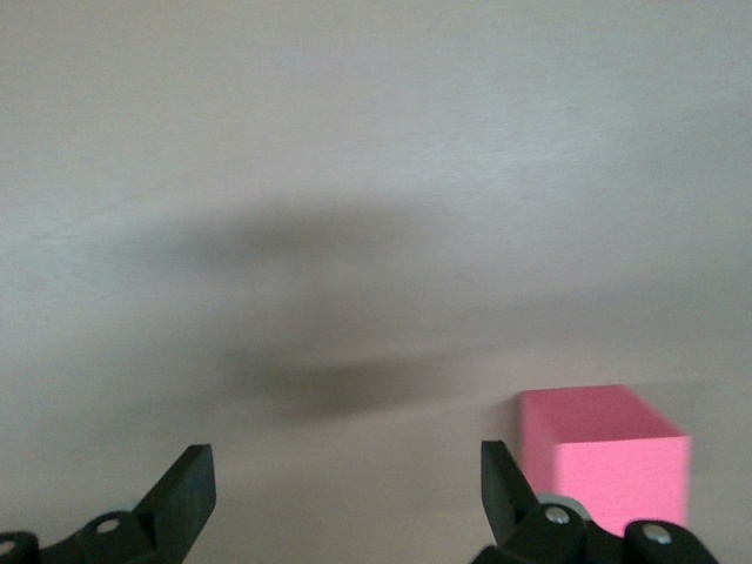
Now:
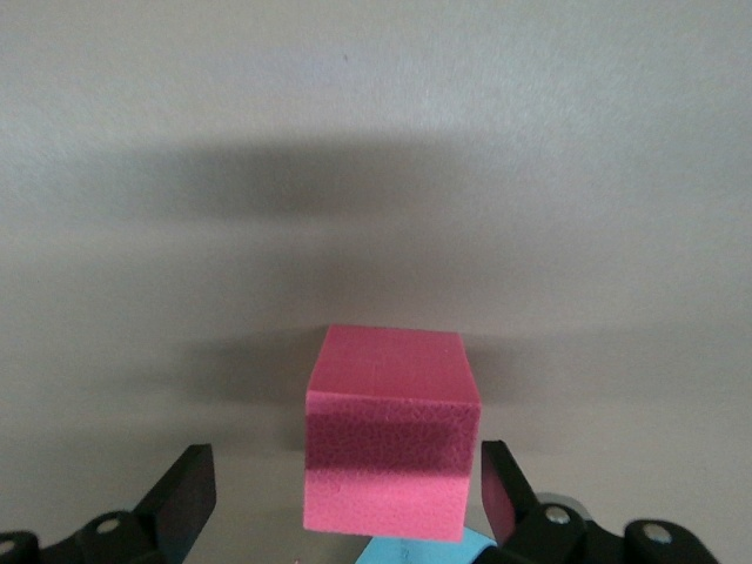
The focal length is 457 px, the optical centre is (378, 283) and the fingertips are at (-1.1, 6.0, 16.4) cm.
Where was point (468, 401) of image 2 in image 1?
[679, 436]
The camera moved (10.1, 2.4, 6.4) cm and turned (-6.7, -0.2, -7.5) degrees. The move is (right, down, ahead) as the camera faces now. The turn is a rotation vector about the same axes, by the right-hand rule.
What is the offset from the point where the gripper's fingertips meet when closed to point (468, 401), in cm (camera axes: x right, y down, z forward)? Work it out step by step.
Same point in image 1: (679, 436)
Lens distortion: small
Corrected for the turn = (679, 436) rotated by (6.7, 0.2, 7.5) degrees = (652, 415)
Shift in x = 652 - 468 = 184 px
Pixels from centre = 652 - 378 = 274 px
Depth = (focal length * move right - pixels from centre * move ahead) / shift = (457 * 10.1 - 274 * 6.4) / 184 = (4615.7 - 1753.6) / 184 = 2862.1 / 184 = 15.6 cm
Right of the camera = (x - centre x) * depth / focal length = (468 - 378) * 15.6 / 457 = 3.1 cm
Down from the camera = (y - centre y) * depth / focal length = (401 - 283) * 15.6 / 457 = 4.0 cm
Offset = (right, down, depth) - fingertips = (3.1, 4.0, 15.6) - (-1.1, 6.0, 16.4) = (4.2, -2.0, -0.8) cm
Would closing now pinch that exact spot? no
